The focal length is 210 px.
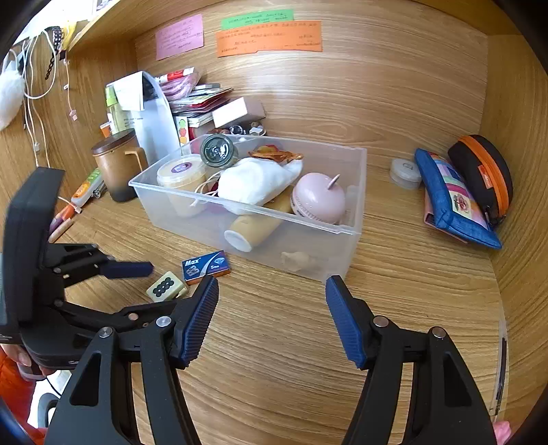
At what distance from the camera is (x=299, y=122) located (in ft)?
1.215

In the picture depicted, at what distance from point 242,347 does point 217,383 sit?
0.126ft

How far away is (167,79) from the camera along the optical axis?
31.1 centimetres

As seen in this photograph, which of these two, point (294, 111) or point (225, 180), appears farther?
point (294, 111)

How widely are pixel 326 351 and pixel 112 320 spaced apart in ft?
0.540

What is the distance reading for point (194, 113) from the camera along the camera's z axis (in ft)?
1.123

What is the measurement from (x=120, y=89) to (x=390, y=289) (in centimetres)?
53.5

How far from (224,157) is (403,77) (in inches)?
13.02

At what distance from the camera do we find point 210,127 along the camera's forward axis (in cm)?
36.4

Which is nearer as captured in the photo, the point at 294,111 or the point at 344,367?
the point at 344,367

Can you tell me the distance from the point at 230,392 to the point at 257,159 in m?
0.225

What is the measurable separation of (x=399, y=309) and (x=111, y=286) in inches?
12.31

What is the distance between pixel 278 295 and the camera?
0.188m

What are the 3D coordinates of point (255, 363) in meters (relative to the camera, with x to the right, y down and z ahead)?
(-0.012, 0.106, 0.141)

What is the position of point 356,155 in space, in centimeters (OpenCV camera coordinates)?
(11.1, -9.3, 24.6)

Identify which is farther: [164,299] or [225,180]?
[225,180]

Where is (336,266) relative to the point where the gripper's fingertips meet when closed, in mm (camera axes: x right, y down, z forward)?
(52, -6, 33)

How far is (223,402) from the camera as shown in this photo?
0.115m

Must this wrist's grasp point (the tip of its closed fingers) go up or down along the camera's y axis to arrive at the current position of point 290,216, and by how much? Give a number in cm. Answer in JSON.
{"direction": "up", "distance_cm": 4.5}

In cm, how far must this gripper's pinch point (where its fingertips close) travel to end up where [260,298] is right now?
6.5

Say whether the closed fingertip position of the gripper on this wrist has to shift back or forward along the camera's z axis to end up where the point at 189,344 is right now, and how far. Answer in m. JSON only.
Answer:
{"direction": "back", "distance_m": 0.063}

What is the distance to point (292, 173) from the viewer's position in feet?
0.746

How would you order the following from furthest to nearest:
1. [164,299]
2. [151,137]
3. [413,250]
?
[151,137], [413,250], [164,299]

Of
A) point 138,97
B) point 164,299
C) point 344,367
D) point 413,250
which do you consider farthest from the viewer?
point 138,97

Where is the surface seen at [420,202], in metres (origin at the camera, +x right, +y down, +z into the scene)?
(0.245, -0.041, 0.282)

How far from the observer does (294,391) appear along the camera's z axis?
12.2 centimetres

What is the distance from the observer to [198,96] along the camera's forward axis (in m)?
0.315
